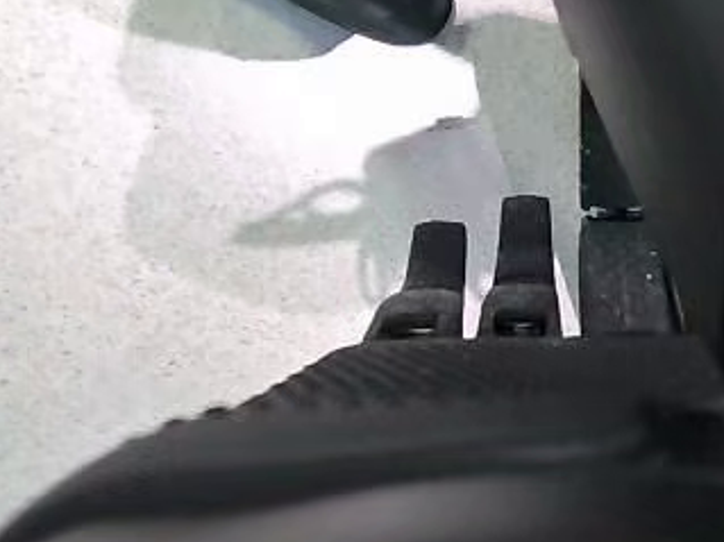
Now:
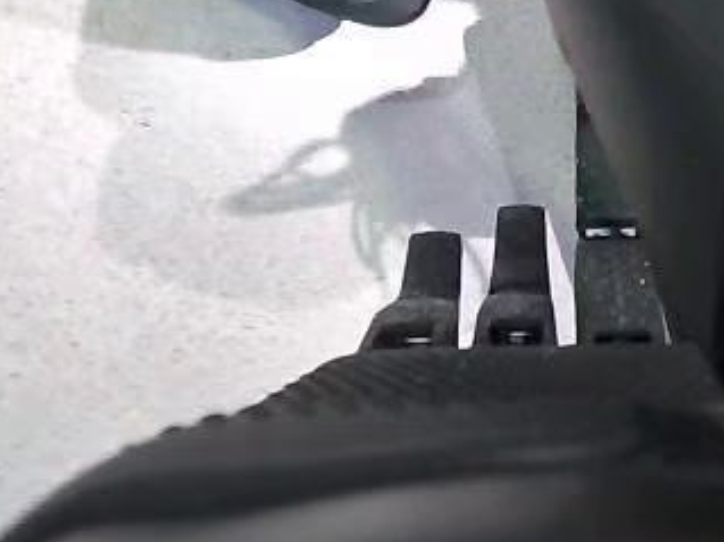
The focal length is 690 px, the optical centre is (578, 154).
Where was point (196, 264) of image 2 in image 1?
[196, 273]
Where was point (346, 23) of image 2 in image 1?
[363, 39]
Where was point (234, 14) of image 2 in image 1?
[252, 19]
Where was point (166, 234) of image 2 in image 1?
[168, 241]
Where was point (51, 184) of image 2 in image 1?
[54, 185]
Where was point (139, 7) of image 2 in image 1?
[157, 9]
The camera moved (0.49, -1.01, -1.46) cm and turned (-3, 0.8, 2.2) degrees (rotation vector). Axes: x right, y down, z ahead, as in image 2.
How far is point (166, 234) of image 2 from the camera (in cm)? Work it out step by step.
Same point in image 1: (168, 241)
Lens distortion: small
Without the rotation = (168, 241) rotated by (3, -0.8, -2.2) degrees = (160, 221)
Disparity in y = 221 − 234 = -13 px
Pixels from centre = 221 − 154 = 67 px
Depth = (focal length × move down − pixels from centre × move ahead) / disparity = (690 × (-1.01) − 67 × (-1.46)) / (-13) = (-696.9 − (-97.82)) / (-13) = -599.08 / (-13) = 46.1 cm
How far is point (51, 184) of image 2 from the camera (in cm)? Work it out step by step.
Same point in image 1: (54, 185)
Lens distortion: small
Without the rotation = (54, 185) rotated by (3, -0.8, -2.2) degrees = (40, 169)
Disparity in y = 169 − 184 = -15 px
Pixels from centre = 169 − 154 = 15 px
Depth = (focal length × move down − pixels from centre × move ahead) / disparity = (690 × (-1.01) − 15 × (-1.46)) / (-15) = (-696.9 − (-21.9)) / (-15) = -675 / (-15) = 45.0 cm
